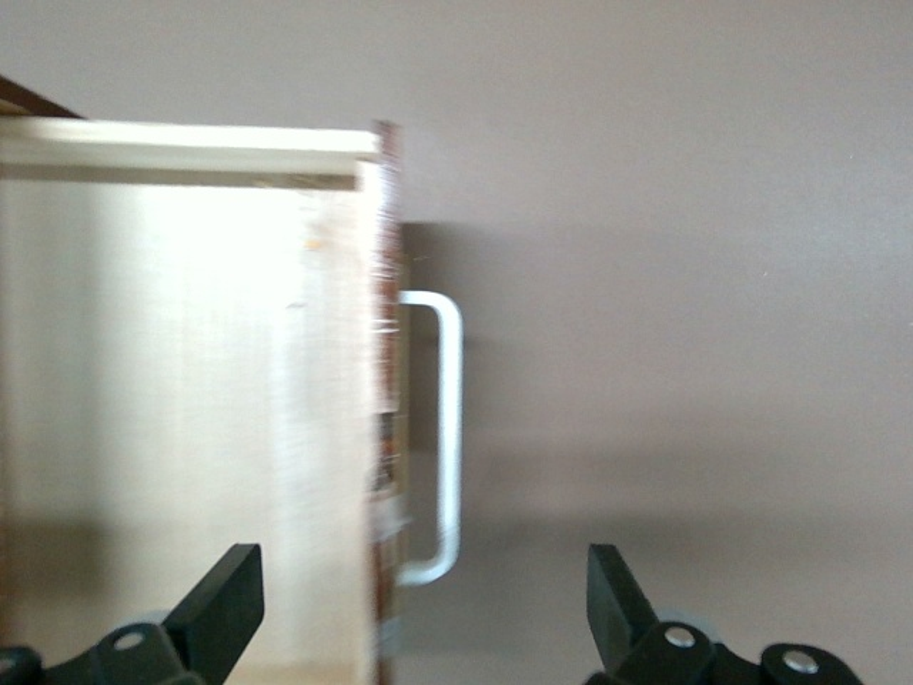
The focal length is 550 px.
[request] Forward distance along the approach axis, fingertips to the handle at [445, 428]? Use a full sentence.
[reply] Projected onto the approach axis, the distance from the fingertips to the handle at [445, 428] comes to 11.2 inches.
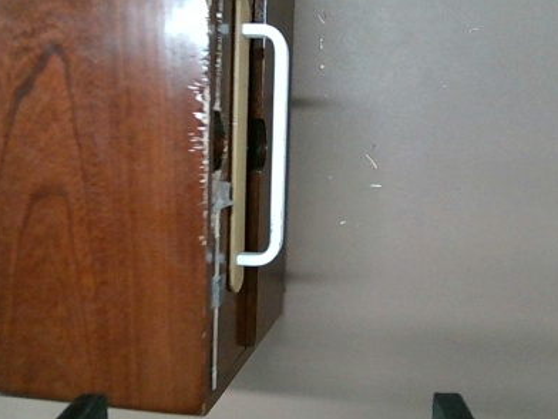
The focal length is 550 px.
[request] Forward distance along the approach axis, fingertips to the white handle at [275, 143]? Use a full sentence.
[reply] Projected onto the approach axis, the distance from the fingertips to the white handle at [275, 143] comes to 8.6 inches.
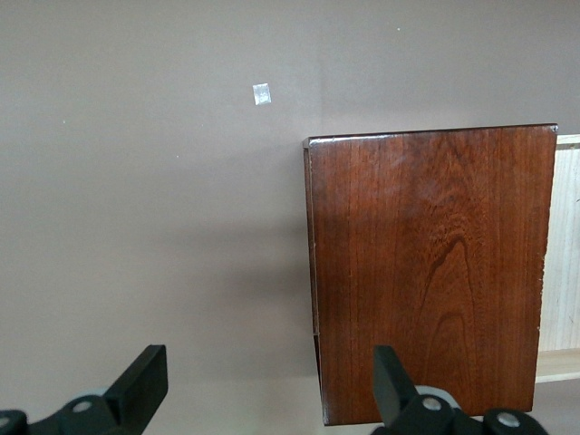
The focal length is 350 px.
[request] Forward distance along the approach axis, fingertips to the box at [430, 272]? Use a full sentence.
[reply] Projected onto the approach axis, the distance from the fingertips to the box at [430, 272] comes to 8.7 inches.
